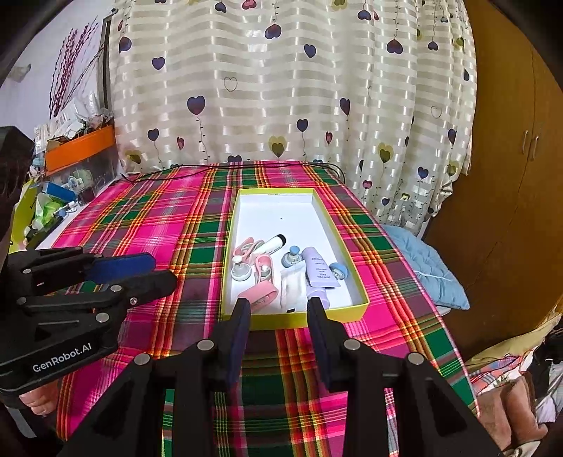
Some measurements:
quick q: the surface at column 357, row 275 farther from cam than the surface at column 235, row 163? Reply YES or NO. NO
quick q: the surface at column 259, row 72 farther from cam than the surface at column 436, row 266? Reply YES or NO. NO
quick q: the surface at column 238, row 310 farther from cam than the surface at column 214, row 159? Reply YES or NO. NO
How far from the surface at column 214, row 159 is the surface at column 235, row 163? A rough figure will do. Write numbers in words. Nine centimetres
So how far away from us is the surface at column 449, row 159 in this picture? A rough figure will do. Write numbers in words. Sixty-one centimetres
